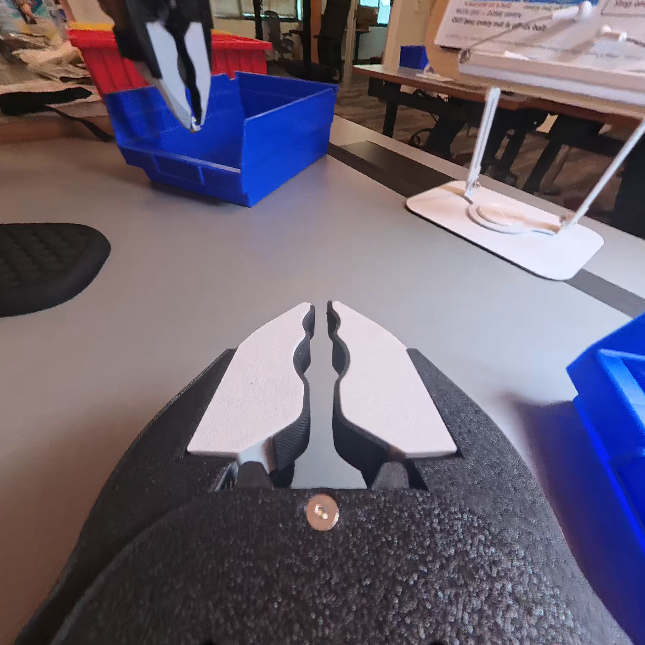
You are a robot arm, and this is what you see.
The grey table seen at (x=244, y=261) and the red bin seen at (x=237, y=52) are 0.69 m apart.
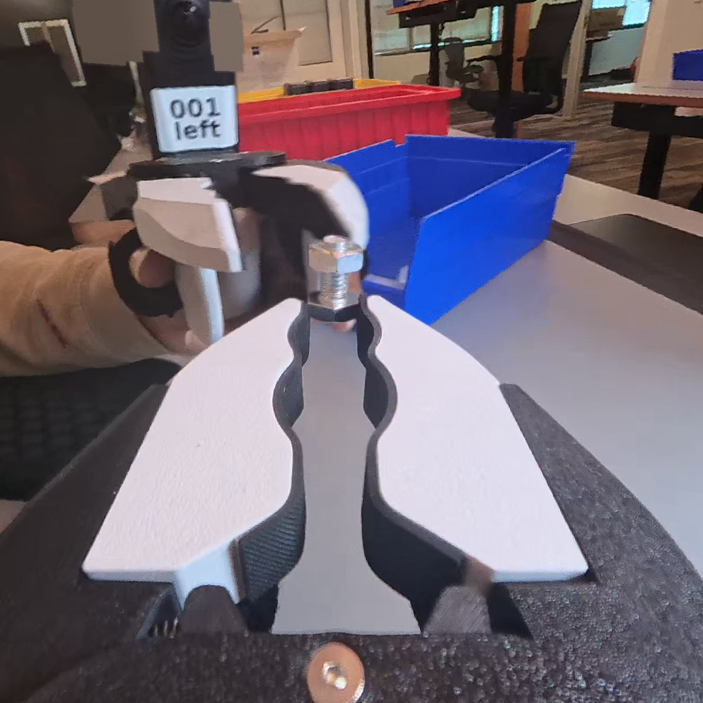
The red bin seen at (x=346, y=122) and the silver nut seen at (x=336, y=255) are 0.75 m apart.
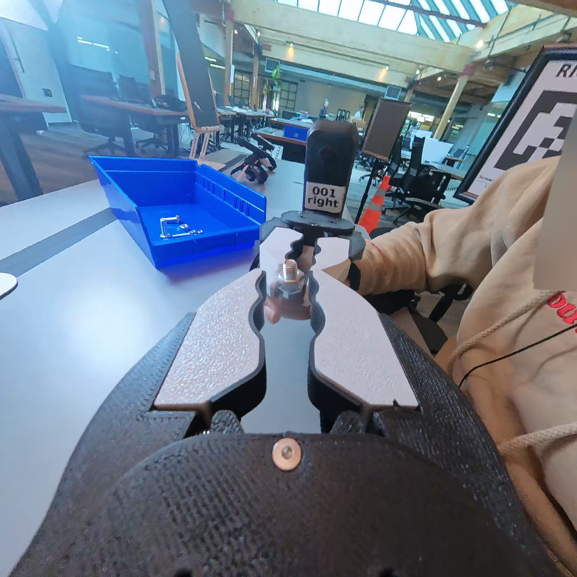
The blue bin seen at (x=175, y=199) and the table seen at (x=78, y=312) are 0.40 m apart.
